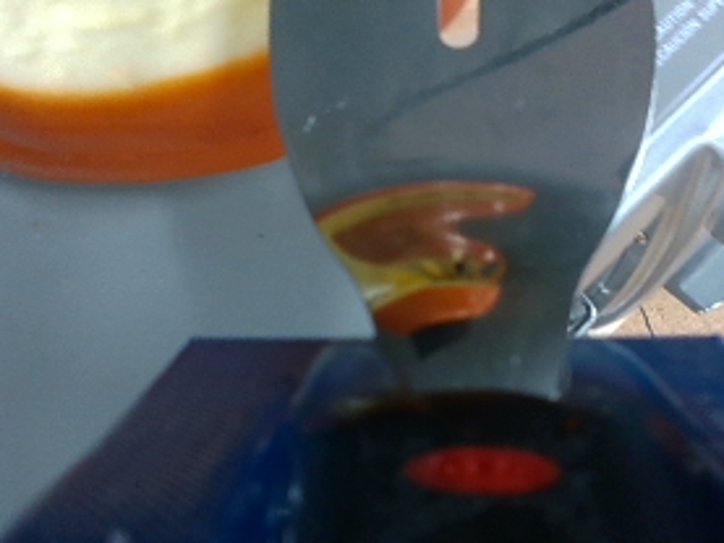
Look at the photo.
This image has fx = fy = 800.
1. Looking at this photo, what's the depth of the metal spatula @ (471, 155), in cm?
9cm
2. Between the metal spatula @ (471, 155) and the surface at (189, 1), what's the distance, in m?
0.05m
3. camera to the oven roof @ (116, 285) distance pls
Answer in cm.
17cm
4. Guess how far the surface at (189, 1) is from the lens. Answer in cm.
12cm
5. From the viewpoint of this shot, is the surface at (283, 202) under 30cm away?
yes
